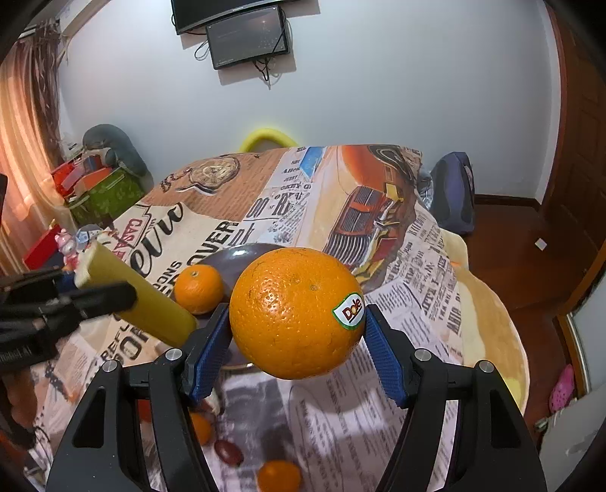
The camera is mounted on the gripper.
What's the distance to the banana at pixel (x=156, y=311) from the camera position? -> 143 millimeters
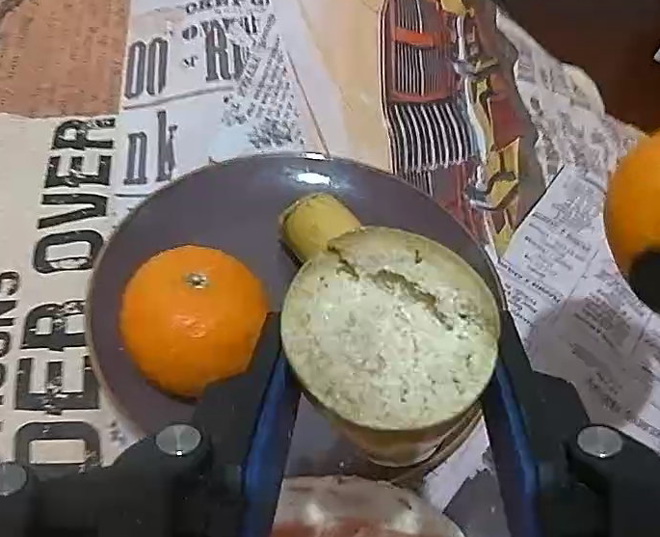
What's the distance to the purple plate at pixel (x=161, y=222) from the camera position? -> 293 millimeters
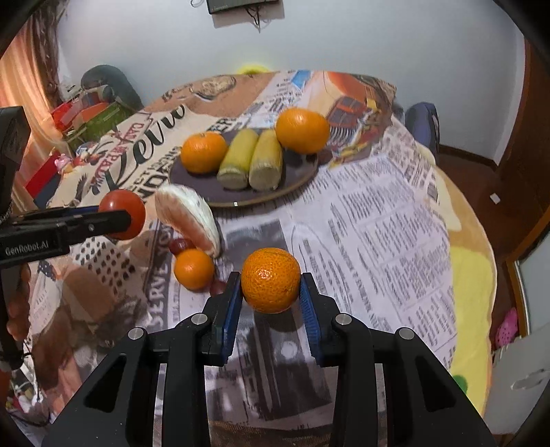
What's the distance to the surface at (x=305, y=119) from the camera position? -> 217 millimeters
